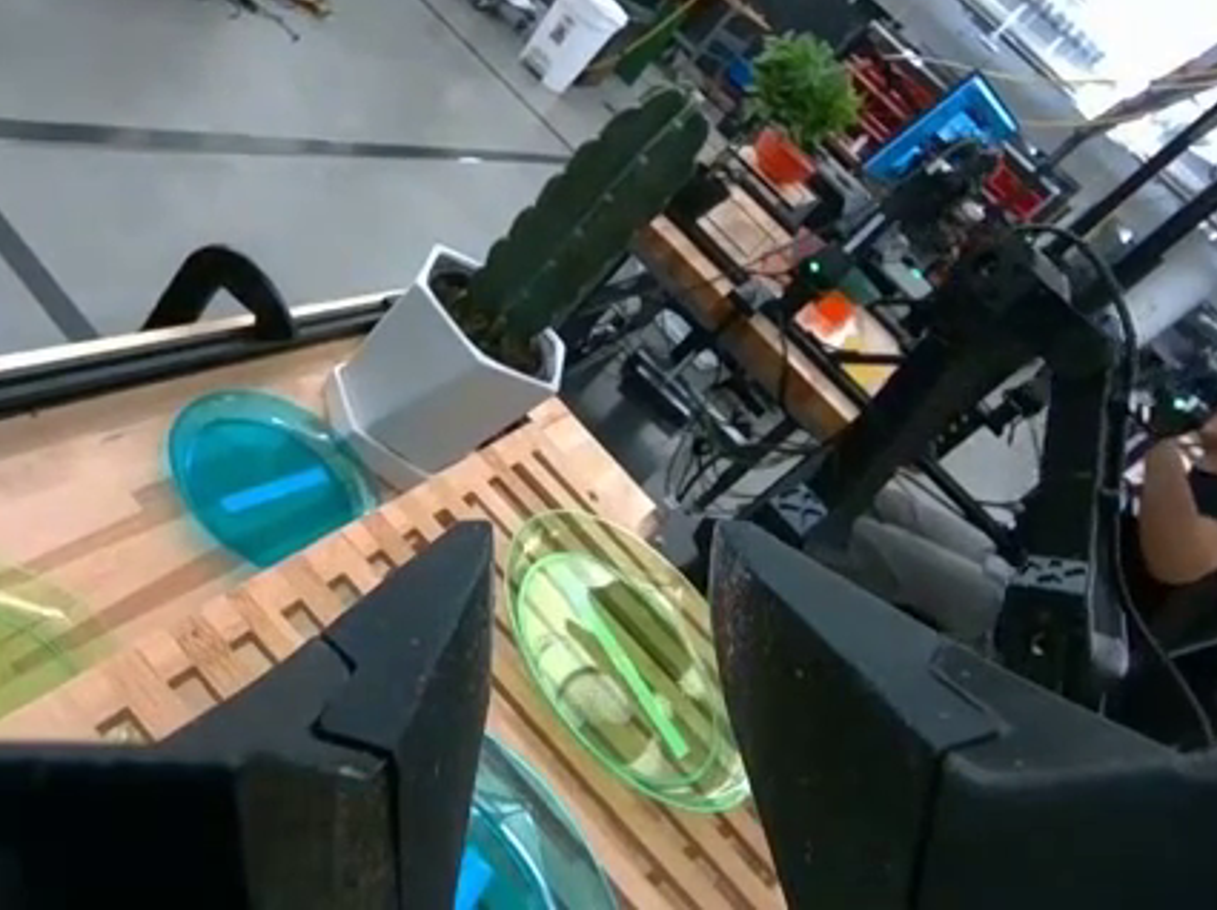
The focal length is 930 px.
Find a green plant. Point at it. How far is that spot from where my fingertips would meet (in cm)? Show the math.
Where the fingertips would meet: at (615, 564), depth ~ 11.0 cm
Green plant: at (806, 98), depth ~ 183.5 cm
Forward = object depth - fingertip depth = 183.5 - 11.0 = 172.5 cm
Right of the fingertips ~ 53.8 cm
Down from the fingertips ~ -62.2 cm
Distance = sqrt(forward**2 + right**2 + down**2) = sqrt(172.5**2 + 53.8**2 + (-62.2)**2) = 191.1 cm
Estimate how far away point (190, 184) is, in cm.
256.3
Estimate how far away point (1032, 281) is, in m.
0.615
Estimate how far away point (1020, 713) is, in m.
0.063
